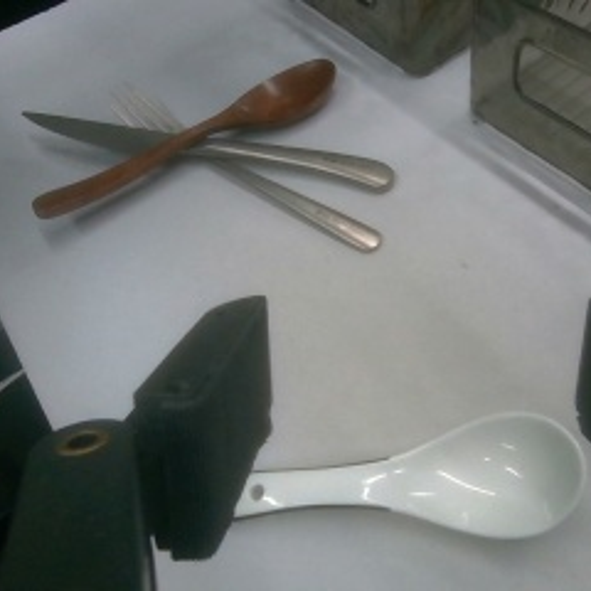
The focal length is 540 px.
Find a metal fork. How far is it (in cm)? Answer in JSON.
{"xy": [139, 109], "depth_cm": 33.5}
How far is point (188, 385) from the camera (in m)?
0.07
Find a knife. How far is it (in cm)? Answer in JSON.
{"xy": [355, 168], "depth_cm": 28.4}
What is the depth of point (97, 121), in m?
0.32
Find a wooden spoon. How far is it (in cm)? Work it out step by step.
Position in the image: (286, 97)
Edges: (46, 218), (332, 74)
Size in the image = √((332 − 46)² + (218 − 74)²) = 320 px
Actual size ≈ 17.6 cm
Distance = focal length × actual size / size in the image = 540 × 17.6 / 320 = 29.7 cm
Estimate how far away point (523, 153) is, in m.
0.28
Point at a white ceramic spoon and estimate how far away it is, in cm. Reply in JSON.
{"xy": [491, 481], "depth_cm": 19.1}
